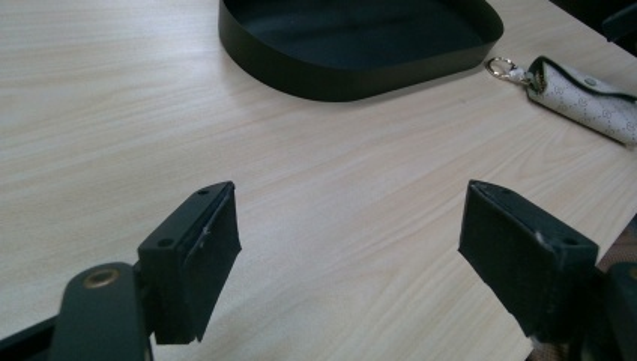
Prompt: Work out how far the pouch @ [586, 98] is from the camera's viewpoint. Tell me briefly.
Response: Close to 11.7 inches.

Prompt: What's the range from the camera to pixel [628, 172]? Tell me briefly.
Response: It's about 11.3 inches away.

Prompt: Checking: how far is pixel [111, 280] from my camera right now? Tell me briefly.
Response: 2.5 inches, roughly.

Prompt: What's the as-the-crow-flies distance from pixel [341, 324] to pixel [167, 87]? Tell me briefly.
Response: Somewhere around 6.8 inches.

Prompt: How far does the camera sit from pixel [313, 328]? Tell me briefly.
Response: Somewhere near 5.8 inches.

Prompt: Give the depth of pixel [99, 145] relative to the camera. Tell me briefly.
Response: Around 6.7 inches.

